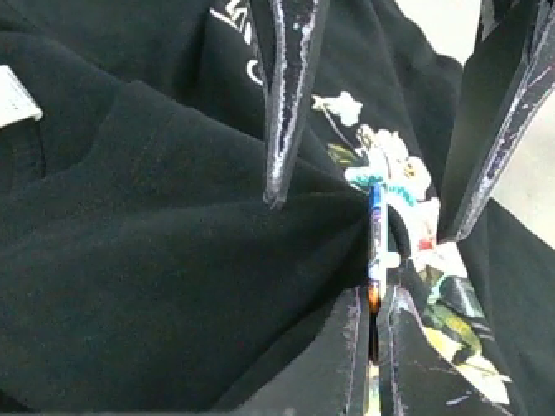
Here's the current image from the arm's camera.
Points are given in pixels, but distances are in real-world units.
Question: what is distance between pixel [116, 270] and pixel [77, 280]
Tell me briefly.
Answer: The estimated distance from pixel [77, 280] to pixel [116, 270] is 0.5 in.

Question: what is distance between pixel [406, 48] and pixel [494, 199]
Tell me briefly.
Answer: The estimated distance from pixel [494, 199] to pixel [406, 48] is 4.5 in.

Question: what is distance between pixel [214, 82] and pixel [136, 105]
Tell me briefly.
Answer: The estimated distance from pixel [136, 105] to pixel [214, 82] is 3.4 in.

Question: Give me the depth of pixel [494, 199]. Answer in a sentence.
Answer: The distance from the camera to pixel [494, 199] comes out to 16.4 in.

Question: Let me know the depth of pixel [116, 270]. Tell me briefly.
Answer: The distance between the lens and pixel [116, 270] is 9.1 in.

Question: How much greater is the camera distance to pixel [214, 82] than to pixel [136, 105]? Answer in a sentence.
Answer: The distance from the camera to pixel [214, 82] exceeds that to pixel [136, 105] by 3.2 in.

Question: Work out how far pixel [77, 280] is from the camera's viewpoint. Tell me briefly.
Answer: In camera coordinates, pixel [77, 280] has a depth of 9.2 in.

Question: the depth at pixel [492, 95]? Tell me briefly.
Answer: Along the camera's viewing axis, pixel [492, 95] is 6.1 in out.

